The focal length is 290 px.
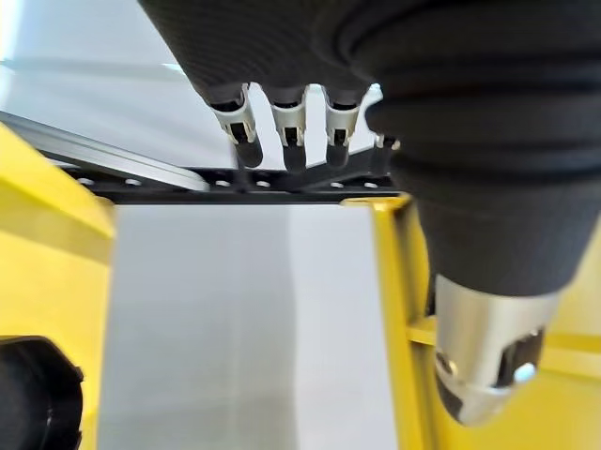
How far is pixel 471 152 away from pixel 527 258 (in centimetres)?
2.4

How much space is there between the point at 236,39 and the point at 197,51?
12 mm

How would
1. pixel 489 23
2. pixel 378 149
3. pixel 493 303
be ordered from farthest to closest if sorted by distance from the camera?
pixel 378 149 → pixel 493 303 → pixel 489 23

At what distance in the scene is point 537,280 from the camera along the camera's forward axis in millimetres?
61

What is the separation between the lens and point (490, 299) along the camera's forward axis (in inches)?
2.58

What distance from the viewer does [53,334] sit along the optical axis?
189mm

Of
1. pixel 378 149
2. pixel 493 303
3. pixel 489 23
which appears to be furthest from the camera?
pixel 378 149

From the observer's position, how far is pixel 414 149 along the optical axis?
0.197ft

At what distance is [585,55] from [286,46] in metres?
0.056

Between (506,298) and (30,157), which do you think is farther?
(30,157)

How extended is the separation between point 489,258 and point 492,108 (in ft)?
0.097

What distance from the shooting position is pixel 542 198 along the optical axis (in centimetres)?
5.0

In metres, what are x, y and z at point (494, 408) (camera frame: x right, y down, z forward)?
(0.054, 0.048, 0.085)

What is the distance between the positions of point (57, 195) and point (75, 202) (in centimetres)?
2.5

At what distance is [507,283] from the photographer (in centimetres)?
6.3

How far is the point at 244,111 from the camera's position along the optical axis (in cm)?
13.1

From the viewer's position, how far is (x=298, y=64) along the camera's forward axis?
0.075m

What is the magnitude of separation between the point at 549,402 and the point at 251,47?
218 mm

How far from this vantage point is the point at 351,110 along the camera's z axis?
142mm

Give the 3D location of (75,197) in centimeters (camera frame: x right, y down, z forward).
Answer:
(-16.7, -3.2, 21.3)

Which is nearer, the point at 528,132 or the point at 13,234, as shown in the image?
the point at 528,132

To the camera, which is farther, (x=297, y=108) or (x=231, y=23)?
(x=297, y=108)

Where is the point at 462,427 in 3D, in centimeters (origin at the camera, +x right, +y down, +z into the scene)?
(10.9, 13.1, 20.6)
